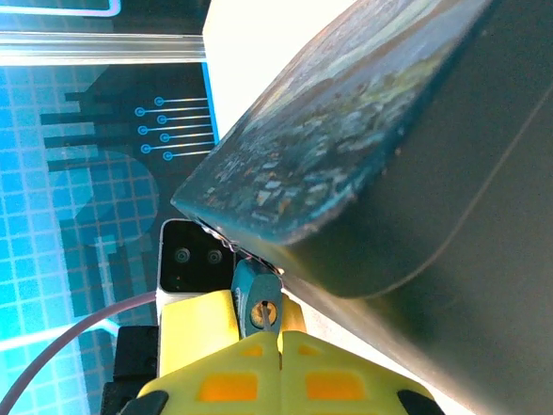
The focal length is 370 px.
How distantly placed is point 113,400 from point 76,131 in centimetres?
63.3

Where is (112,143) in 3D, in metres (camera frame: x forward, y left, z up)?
(0.693, 0.309, 0.121)

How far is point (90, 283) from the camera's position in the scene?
25.88 inches

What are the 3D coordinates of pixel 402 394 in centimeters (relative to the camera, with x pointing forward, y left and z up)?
(6.1, -2.1, -3.1)

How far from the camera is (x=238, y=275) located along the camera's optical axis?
0.124m

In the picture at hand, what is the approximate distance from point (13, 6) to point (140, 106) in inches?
9.26

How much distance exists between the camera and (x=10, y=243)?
0.622m

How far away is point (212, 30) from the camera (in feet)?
2.034

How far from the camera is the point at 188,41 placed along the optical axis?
73.4 cm

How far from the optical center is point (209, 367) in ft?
0.234

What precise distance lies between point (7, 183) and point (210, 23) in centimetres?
44.5

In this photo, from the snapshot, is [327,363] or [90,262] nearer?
[327,363]

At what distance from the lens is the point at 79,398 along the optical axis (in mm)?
634

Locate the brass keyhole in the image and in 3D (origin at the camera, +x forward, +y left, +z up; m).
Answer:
[263, 311], at (0.112, 0.004, -0.032)

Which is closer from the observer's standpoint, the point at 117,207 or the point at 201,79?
the point at 117,207

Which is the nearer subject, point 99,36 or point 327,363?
point 327,363

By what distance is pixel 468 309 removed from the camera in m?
0.065

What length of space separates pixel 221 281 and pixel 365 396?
6.06 inches
